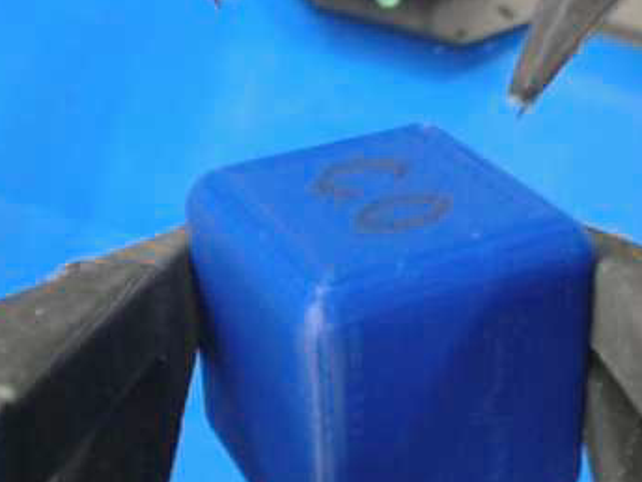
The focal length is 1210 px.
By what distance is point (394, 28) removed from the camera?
0.665 metres

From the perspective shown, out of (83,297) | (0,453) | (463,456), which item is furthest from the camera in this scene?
(463,456)

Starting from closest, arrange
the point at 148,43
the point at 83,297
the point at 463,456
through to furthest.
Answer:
the point at 83,297
the point at 463,456
the point at 148,43

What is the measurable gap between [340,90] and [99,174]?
0.142 m

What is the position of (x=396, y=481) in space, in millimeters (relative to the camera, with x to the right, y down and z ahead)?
(8, 27, 136)

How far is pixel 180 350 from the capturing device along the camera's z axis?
0.491ft

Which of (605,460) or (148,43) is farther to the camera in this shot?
(148,43)

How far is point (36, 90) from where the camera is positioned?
0.597 metres

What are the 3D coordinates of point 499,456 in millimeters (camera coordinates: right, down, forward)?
(21, 25, 142)

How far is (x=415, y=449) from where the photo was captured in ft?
0.445

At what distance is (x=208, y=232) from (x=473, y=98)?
0.528m

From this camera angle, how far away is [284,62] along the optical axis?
2.124 feet

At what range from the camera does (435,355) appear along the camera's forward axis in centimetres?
13.2

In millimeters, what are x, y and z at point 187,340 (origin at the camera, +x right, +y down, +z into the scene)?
(-17, 12, 152)

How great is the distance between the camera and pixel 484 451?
0.461 ft

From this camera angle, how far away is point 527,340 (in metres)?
0.135

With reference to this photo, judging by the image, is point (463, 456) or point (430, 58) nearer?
point (463, 456)

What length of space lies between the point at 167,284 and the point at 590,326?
0.154ft

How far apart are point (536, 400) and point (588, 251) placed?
0.75 inches

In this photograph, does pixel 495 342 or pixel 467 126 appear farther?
pixel 467 126

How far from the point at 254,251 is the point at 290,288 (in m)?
0.010

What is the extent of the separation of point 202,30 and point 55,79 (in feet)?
0.285

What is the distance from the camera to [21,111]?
0.587 m
